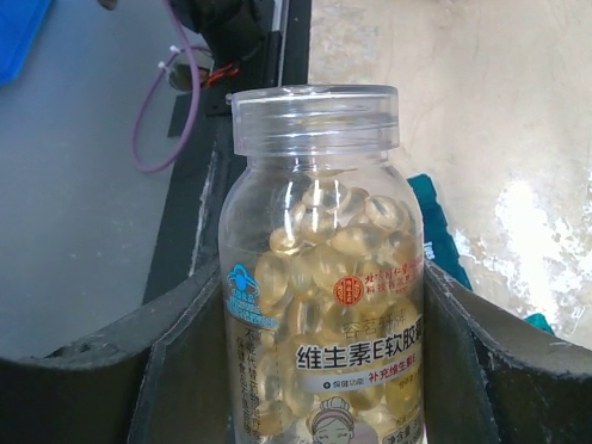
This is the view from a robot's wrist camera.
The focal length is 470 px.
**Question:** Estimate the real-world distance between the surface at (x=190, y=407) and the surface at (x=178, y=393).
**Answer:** Around 1 centimetre

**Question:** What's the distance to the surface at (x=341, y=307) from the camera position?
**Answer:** Around 10 centimetres

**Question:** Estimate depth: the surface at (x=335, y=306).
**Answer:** Around 10 centimetres

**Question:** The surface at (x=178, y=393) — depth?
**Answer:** Around 8 centimetres

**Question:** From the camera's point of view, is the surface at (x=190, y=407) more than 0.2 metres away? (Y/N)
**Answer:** N

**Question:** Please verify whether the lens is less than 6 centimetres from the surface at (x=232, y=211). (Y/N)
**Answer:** N

